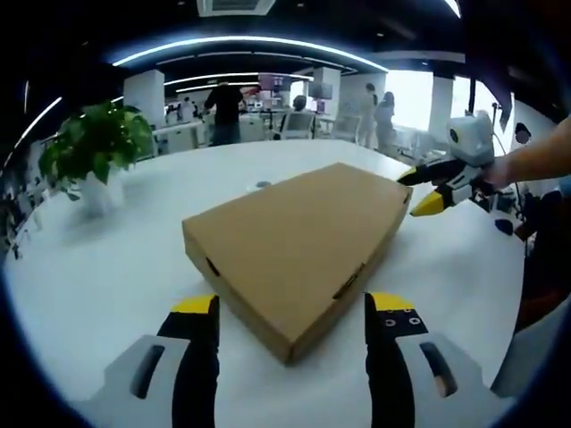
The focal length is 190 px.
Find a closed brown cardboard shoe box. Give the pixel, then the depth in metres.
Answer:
(295, 237), 0.153 metres

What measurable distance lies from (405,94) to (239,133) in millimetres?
4389

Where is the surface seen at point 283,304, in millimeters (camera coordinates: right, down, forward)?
(-1, 53, 102)

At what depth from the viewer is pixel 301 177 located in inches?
10.37

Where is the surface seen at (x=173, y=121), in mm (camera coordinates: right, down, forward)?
(-3158, -2583, 4154)

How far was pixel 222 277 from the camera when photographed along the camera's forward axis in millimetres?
116

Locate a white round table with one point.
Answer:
(107, 268)

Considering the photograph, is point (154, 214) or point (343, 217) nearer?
point (343, 217)

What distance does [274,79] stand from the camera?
8.835 ft

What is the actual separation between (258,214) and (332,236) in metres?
0.073

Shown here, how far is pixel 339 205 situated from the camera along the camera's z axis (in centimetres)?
20.3

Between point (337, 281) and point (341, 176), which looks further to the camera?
point (341, 176)

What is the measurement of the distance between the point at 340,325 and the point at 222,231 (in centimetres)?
15.3

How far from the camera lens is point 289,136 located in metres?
2.438

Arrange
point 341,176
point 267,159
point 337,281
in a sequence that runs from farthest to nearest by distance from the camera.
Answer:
point 267,159 → point 341,176 → point 337,281

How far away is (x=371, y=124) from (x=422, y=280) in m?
3.694

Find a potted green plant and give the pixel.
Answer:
(94, 147)

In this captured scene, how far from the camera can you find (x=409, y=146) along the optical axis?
3.532m

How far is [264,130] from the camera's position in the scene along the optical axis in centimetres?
284.7

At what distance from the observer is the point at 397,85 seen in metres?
3.609
